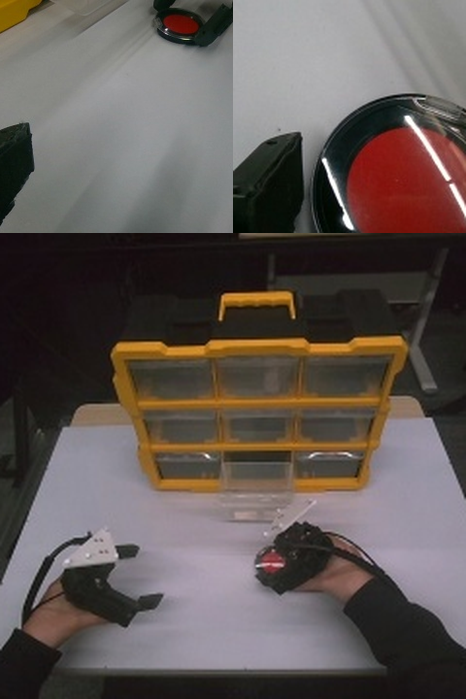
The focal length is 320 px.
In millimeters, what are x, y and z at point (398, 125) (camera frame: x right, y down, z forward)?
(16, 3, 104)

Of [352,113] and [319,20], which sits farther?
[319,20]

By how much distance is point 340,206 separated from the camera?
0.096 m

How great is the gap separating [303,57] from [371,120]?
1.59 inches

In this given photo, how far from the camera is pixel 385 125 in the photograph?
0.104 m

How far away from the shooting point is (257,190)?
0.216 feet

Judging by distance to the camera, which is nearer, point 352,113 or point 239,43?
point 352,113

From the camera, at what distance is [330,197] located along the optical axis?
0.097m

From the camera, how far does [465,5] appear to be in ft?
0.423

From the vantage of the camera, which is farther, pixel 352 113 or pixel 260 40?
pixel 260 40

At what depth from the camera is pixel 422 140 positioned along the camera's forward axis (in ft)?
0.331

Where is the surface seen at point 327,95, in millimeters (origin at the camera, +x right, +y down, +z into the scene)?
(-8, -7, 119)

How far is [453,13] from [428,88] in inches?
1.39

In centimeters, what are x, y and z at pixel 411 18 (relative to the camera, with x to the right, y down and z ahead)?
(2.5, -3.9, 12.9)

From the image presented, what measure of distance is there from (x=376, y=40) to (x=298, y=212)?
69 millimetres

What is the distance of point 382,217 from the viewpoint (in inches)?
3.68

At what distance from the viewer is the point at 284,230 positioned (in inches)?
2.98

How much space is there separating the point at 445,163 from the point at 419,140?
0.011m

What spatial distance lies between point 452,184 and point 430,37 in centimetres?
5.9

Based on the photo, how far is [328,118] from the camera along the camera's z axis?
116mm
